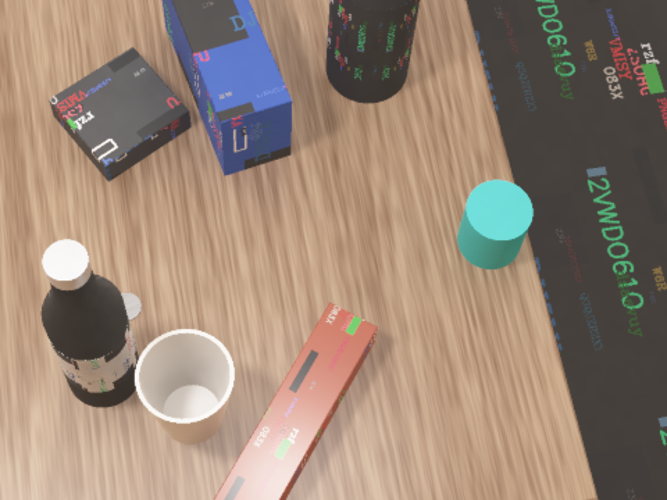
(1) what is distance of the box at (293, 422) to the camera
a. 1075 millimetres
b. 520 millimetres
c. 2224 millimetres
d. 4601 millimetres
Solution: a.
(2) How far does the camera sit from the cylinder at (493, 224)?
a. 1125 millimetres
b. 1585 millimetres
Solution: a.
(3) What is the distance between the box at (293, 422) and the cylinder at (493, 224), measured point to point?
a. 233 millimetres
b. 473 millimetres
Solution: a.
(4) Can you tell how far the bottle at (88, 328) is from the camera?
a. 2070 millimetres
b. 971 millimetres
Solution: b.
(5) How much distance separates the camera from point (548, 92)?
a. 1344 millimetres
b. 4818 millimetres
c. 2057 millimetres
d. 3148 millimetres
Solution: c.
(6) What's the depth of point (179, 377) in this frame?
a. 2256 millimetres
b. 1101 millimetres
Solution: b.
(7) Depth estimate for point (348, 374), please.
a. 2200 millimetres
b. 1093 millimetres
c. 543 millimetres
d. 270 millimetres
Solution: b.
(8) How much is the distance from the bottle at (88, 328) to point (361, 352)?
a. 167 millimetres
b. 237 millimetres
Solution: b.
